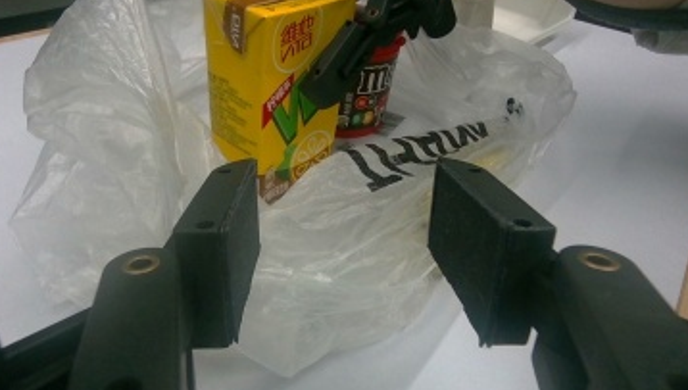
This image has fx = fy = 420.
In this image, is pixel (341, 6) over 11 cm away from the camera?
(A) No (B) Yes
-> (B) Yes
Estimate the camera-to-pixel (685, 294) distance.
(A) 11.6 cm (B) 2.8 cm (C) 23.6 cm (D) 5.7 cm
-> (C) 23.6 cm
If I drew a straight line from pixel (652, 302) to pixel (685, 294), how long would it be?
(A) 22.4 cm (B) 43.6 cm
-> (A) 22.4 cm
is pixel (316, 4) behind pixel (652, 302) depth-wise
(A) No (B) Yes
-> (B) Yes
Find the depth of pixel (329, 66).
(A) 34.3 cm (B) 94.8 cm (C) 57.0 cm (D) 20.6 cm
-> (D) 20.6 cm
